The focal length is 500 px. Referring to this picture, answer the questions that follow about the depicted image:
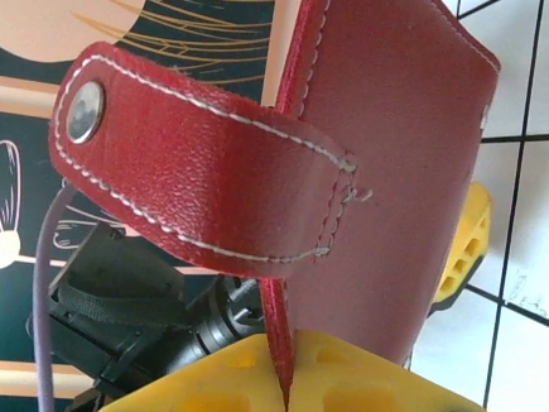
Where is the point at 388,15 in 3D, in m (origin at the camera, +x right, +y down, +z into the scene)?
(0.024, -0.040, 0.103)

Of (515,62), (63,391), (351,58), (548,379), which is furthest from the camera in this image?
(63,391)

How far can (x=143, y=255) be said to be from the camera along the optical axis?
0.280 meters

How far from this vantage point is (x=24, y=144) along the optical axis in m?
0.603

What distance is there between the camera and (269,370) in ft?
0.250

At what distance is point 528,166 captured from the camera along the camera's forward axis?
294 mm

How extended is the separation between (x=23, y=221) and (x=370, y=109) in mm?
601

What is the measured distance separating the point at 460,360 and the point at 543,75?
7.59 inches

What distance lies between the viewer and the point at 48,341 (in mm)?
276

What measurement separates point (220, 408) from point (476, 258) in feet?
0.735

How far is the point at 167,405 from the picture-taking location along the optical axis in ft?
0.224

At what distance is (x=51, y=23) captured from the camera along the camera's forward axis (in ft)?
1.957

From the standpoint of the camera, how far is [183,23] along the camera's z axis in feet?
2.041

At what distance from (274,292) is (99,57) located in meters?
0.041

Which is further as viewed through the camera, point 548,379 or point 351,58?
point 548,379

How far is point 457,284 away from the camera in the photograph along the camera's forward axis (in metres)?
0.266

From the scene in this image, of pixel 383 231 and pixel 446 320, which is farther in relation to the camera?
pixel 446 320

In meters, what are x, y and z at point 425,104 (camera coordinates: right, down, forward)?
(0.039, -0.026, 0.127)

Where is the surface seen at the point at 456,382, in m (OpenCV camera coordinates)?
(0.124, 0.119, 0.344)

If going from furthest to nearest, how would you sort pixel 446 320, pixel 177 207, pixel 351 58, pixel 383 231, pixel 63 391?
pixel 63 391 > pixel 446 320 > pixel 383 231 > pixel 351 58 > pixel 177 207

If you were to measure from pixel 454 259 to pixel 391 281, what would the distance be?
128 mm
